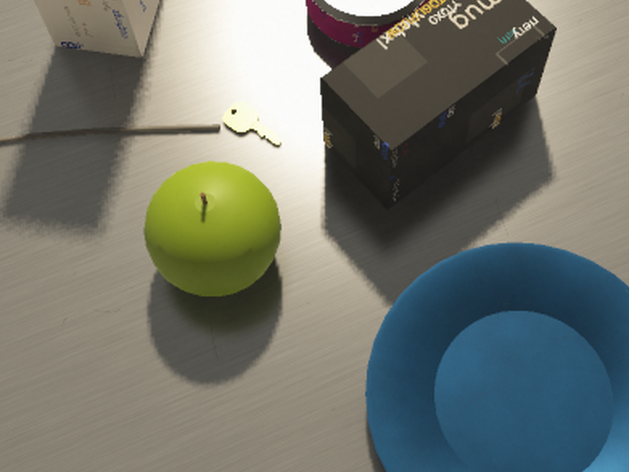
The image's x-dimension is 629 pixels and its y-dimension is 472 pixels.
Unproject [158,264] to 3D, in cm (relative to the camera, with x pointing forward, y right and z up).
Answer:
(55.7, -8.5, -1.5)

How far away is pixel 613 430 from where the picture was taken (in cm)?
54.9

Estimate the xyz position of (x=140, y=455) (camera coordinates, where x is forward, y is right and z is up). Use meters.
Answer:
(0.561, -0.093, -0.118)

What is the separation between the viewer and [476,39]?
0.566 metres

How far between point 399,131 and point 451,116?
1.42 inches

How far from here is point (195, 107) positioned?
0.644m

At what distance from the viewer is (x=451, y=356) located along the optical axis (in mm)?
570

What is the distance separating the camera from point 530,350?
0.569 metres

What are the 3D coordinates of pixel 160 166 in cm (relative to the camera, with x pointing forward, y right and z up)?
(62.8, -9.5, 4.3)

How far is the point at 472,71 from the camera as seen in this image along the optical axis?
0.558 m

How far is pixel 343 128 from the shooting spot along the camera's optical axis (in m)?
0.581

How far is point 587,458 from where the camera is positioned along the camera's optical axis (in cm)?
54.5

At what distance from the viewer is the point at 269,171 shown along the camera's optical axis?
24.57 inches
